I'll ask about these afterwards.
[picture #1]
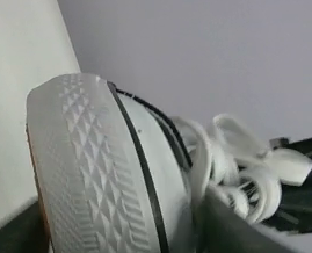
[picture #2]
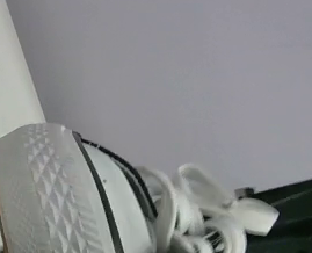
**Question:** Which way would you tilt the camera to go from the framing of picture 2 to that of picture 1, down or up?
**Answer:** down

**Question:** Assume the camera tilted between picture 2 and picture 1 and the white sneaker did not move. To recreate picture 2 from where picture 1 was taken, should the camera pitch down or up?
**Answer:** up

